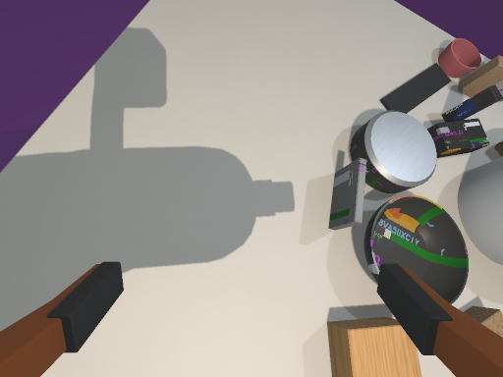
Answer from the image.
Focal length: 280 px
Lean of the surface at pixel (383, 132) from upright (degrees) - 90°
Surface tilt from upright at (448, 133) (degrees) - 89°
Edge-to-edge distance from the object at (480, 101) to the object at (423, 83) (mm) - 27 millimetres
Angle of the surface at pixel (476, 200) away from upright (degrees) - 4°
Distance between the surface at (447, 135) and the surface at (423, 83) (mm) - 87 millimetres
